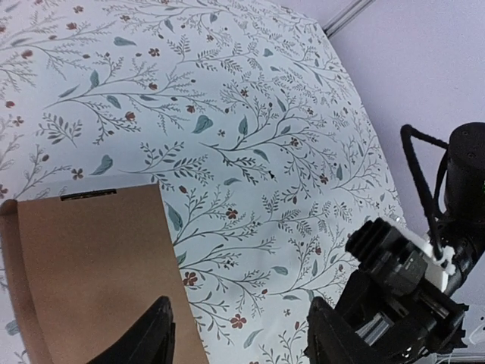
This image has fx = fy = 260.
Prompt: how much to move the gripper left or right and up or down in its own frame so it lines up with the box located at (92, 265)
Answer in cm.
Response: 11.8 centimeters to the left, 5.0 centimeters down.

